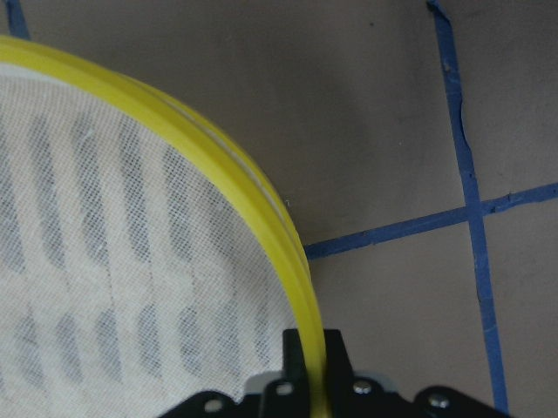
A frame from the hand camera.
Determine the distance from the spot at pixel column 91, row 326 to the spot at pixel column 209, row 212. Answer in centimeters. approx 9.1 cm
Estimate how far the spot at pixel column 131, row 347 lies from the spot at pixel column 384, row 78 in the physical scene. Answer in centimeters. Straight line: 20.7 cm.
How far off is the spot at pixel column 131, row 347 from whoever took this picture? Answer in centimeters. About 20.6 cm.
Find the difference in distance from the camera, the spot at pixel column 91, row 326 versus the spot at pixel column 10, row 59. Answer in centimeters. It's 7.6 cm farther away.
Which is closest to the camera between the spot at pixel column 209, row 212 and the spot at pixel column 466, row 192? I'd say the spot at pixel column 209, row 212.
does the spot at pixel column 86, row 66 sit closer to the lens than the spot at pixel column 384, row 78 does Yes
